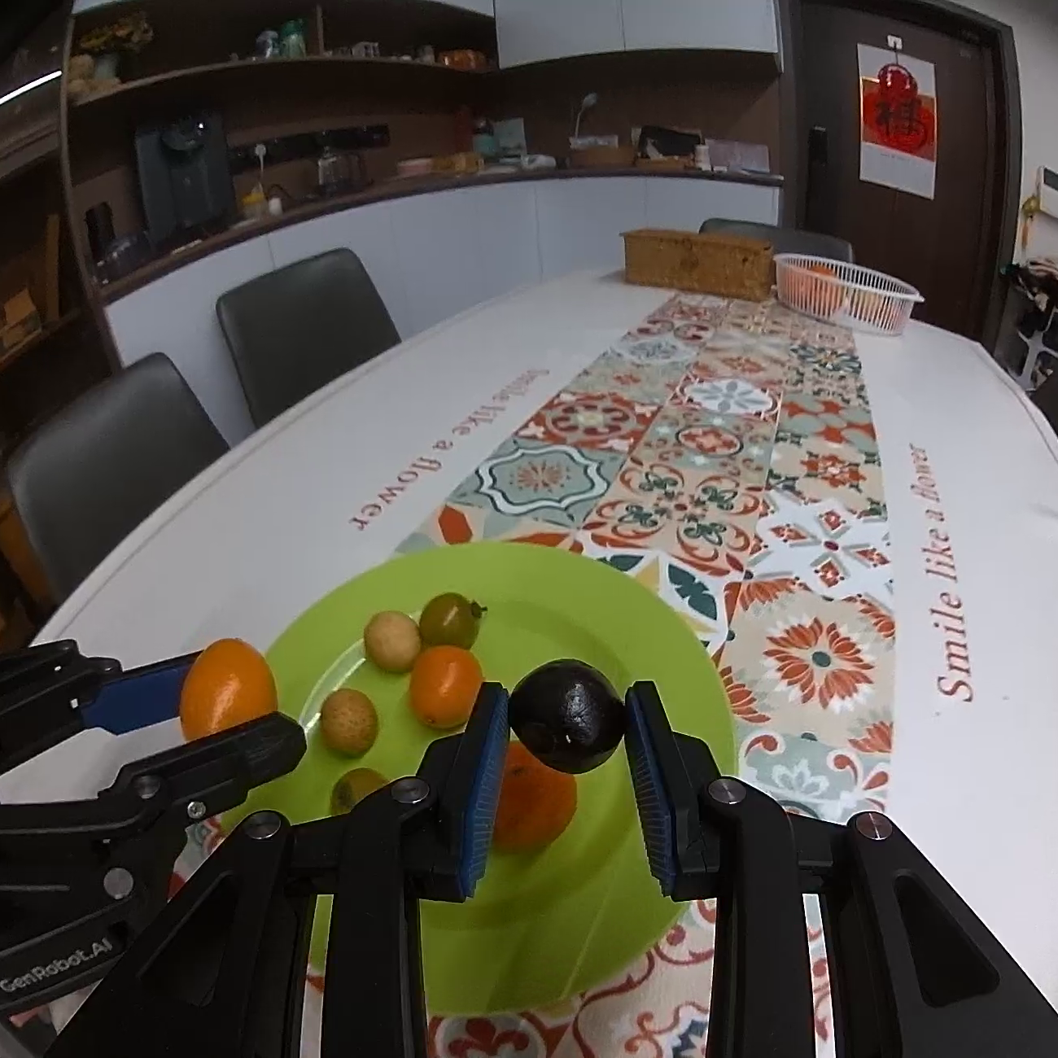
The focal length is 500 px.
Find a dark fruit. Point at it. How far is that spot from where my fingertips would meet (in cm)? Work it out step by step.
Where the fingertips would meet: at (571, 698), depth ≈ 12.9 cm
Dark fruit: at (567, 714), depth ≈ 11.1 cm
Forward = object depth − fingertip depth = 11.1 − 12.9 = -1.8 cm
Right of the fingertips ≈ -0.1 cm
Down from the fingertips ≈ -0.1 cm
Total distance = √(forward² + right² + down²) = √((-1.8)² + (-0.1)² + (-0.1)²) = 1.8 cm
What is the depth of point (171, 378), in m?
0.57
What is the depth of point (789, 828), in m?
0.07
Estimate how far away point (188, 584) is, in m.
0.28
